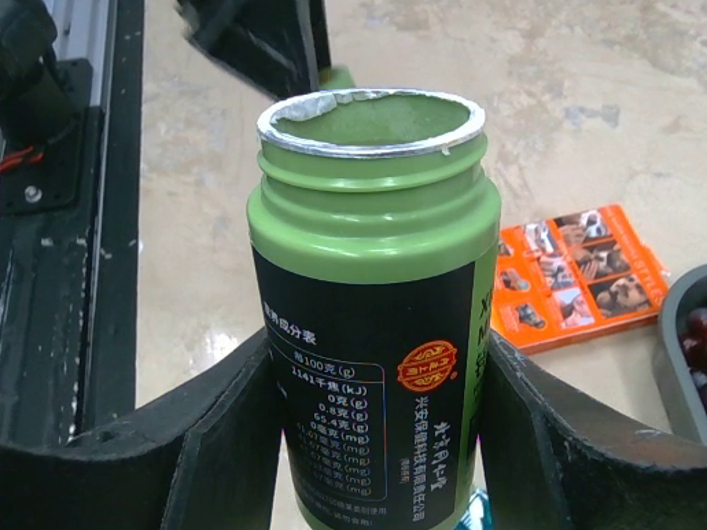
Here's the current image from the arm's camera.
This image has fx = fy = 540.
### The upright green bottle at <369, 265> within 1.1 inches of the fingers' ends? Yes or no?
no

